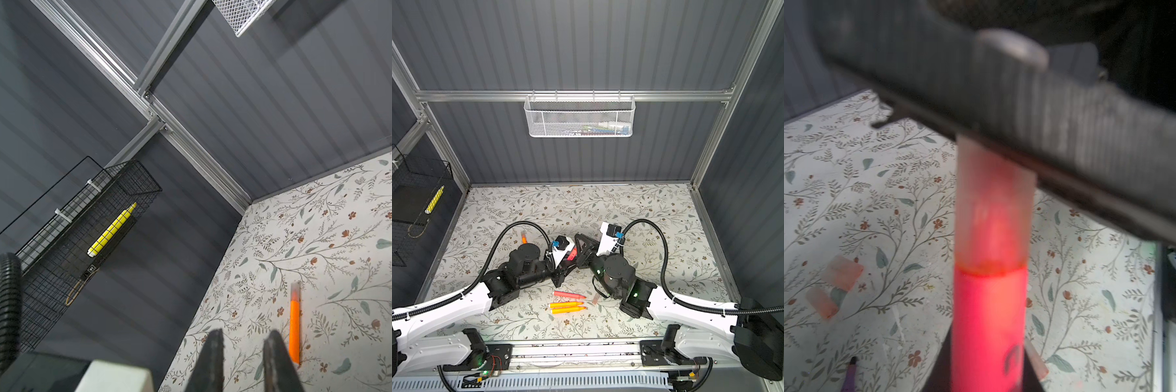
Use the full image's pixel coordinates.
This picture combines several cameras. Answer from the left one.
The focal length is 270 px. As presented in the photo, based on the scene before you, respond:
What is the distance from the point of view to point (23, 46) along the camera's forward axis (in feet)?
2.361

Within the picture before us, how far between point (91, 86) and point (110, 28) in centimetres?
14.5

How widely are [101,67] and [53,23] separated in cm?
14.1

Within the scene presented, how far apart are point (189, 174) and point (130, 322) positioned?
1.335ft

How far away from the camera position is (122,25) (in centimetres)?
70.6

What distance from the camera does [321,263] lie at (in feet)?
1.494

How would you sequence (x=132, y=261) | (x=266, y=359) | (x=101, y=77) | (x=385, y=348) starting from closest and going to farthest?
(x=266, y=359) < (x=385, y=348) < (x=132, y=261) < (x=101, y=77)

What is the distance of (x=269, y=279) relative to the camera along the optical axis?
0.543 meters

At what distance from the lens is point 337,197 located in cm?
53.5

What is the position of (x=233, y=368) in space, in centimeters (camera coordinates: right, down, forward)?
(6.7, 27.8, 46.6)

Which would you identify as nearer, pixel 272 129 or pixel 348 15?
pixel 348 15

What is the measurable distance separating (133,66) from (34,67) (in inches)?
8.79

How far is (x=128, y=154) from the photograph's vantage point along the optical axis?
2.488ft

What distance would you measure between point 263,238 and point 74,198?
44.4cm

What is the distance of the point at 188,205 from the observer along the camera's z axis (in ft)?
2.717

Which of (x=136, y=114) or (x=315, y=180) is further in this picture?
(x=136, y=114)

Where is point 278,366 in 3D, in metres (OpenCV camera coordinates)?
(0.022, 0.042, 0.069)

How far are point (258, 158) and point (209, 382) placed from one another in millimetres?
739

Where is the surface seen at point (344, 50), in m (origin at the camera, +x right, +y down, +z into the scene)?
(0.277, -0.255, 0.459)

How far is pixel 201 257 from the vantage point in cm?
80.4

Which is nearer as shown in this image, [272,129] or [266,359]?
[266,359]

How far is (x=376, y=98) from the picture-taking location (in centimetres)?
48.1

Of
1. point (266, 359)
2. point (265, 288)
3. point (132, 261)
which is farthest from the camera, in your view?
point (132, 261)
